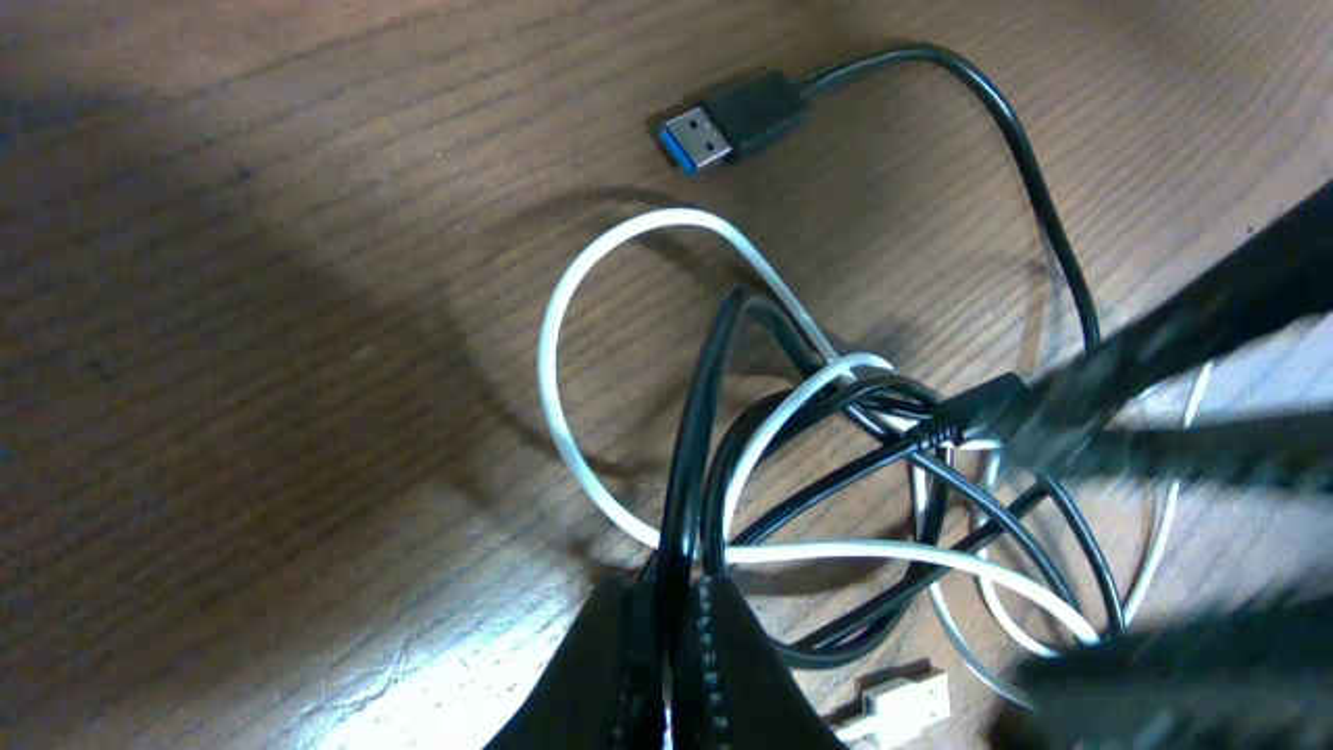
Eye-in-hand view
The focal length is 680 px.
Q: How far from the camera would you say the small white connector @ x=904, y=705 is (inches)? Roughly is fine.
A: 7
